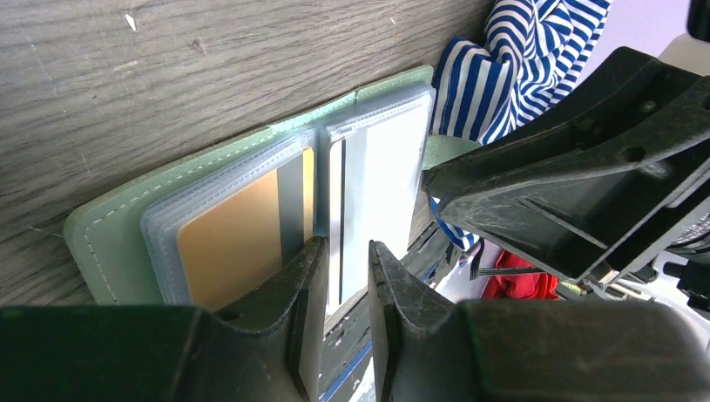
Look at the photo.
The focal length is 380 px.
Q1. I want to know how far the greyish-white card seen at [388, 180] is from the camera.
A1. 0.168 m

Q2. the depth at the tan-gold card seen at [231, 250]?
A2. 0.105 m

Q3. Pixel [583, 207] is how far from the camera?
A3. 0.172 m

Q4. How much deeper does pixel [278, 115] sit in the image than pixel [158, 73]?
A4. 0.035 m

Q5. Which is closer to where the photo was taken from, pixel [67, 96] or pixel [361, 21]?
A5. Pixel [67, 96]

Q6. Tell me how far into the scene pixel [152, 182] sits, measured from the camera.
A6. 0.087 m

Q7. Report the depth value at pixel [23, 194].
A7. 0.069 m

